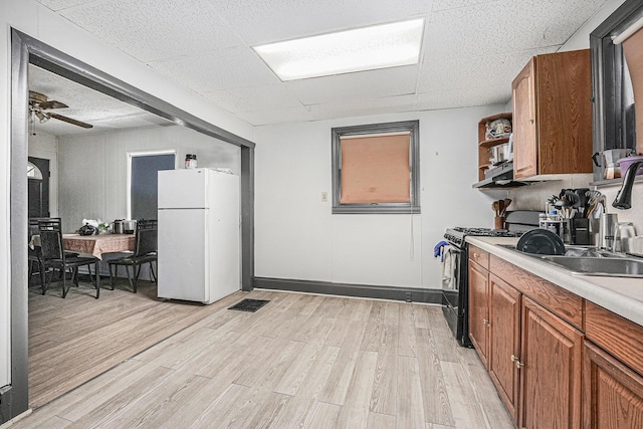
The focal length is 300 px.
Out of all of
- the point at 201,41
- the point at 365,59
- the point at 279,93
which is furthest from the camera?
the point at 279,93

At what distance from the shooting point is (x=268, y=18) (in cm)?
194

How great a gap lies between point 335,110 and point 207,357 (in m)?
2.98

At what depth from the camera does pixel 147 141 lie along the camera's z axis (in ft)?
16.0

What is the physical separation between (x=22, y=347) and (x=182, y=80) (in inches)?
93.8

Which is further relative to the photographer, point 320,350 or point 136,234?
point 136,234

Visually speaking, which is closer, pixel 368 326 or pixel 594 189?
pixel 594 189

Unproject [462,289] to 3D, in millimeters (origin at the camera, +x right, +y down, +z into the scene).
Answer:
(1206, 644, 2523)

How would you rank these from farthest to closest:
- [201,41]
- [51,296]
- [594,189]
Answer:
[51,296]
[201,41]
[594,189]

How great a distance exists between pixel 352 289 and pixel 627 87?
10.3ft

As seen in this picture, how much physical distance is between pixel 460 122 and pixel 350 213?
1761 millimetres

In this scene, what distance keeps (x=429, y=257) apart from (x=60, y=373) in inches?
142

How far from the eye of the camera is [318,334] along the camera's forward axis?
277 centimetres

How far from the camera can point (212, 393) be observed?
1864 mm

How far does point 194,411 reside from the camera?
1693 mm

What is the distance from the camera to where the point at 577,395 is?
0.94m

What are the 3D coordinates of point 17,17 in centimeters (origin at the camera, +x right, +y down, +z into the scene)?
(-169, -110, 164)

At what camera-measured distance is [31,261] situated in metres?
4.44

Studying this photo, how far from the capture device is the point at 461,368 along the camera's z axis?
7.07 ft

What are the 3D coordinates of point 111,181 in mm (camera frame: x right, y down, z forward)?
(-3659, -576, 5137)

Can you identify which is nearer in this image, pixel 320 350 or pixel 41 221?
pixel 320 350

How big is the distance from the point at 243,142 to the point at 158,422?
3.27m

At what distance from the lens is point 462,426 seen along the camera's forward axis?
157 centimetres
